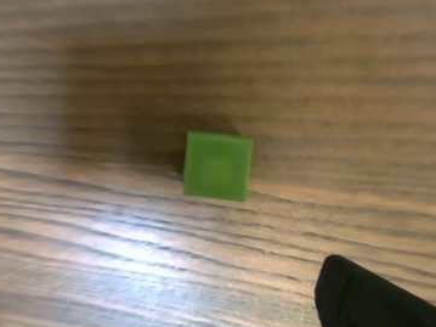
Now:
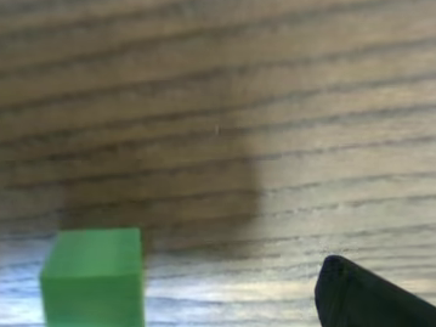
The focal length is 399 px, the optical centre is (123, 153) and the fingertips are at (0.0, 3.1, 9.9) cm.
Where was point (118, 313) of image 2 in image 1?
[232, 167]
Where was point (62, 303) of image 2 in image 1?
[198, 155]
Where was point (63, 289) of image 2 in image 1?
[201, 146]
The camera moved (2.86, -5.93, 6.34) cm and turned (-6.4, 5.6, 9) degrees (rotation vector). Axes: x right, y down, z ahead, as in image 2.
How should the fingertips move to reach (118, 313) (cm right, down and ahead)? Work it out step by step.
In image 1: (232, 167)
Lens distortion: small
With the camera's turn undone = (232, 167) rotated by (6.4, -5.6, -9) degrees = (189, 109)
Shift in y = 109 - 313 = -204 px
Pixels from centre = 109 - 153 = -44 px
Depth = (focal length * move down - pixels from centre * move ahead) / shift = (399 * (-5.93) - (-44) * 6.34) / (-204) = (-2366.07 - (-278.96)) / (-204) = -2087.11 / (-204) = 10.2 cm
Right of the camera = (x - centre x) * depth / focal length = (118 - 123) * 10.2 / 399 = -0.1 cm
Down from the camera = (y - centre y) * depth / focal length = (313 - 153) * 10.2 / 399 = 4.1 cm
From the fingertips = (right, down, depth) - fingertips = (-0.1, 4.1, 10.2) - (0.0, 3.1, 9.9) = (-0.1, 1.0, 0.3) cm
Would the fingertips close on that exact spot? maybe
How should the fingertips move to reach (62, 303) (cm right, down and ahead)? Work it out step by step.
In image 1: (198, 155)
Lens distortion: small
With the camera's turn undone = (198, 155) rotated by (6.4, -5.6, -9) degrees = (155, 102)
Shift in y = 102 - 303 = -201 px
Pixels from centre = 102 - 153 = -51 px
Depth = (focal length * move down - pixels from centre * move ahead) / shift = (399 * (-5.93) - (-51) * 6.34) / (-201) = (-2366.07 - (-323.34)) / (-201) = -2042.73 / (-201) = 10.2 cm
Right of the camera = (x - centre x) * depth / focal length = (62 - 123) * 10.2 / 399 = -1.6 cm
Down from the camera = (y - centre y) * depth / focal length = (303 - 153) * 10.2 / 399 = 3.8 cm
From the fingertips = (right, down, depth) - fingertips = (-1.6, 3.8, 10.2) - (0.0, 3.1, 9.9) = (-1.6, 0.7, 0.3) cm
Would the fingertips close on that exact spot? yes
